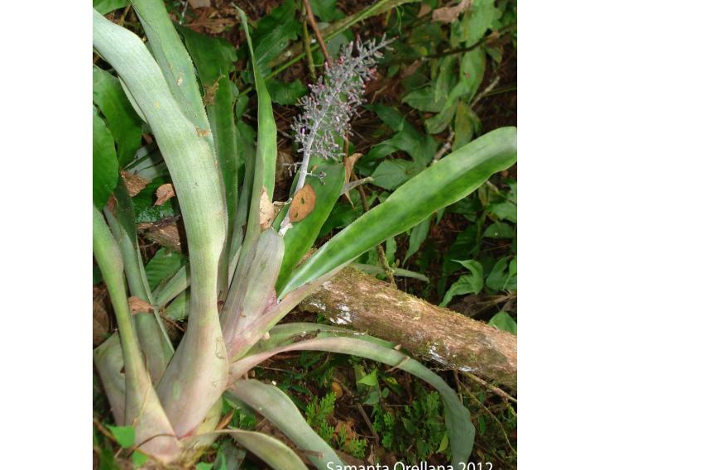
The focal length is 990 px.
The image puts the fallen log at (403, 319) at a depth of one hundred forty-seven centimetres.
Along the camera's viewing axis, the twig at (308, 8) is one hundred forty-eight centimetres out.
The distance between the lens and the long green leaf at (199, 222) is one hundred thirty-three centimetres.
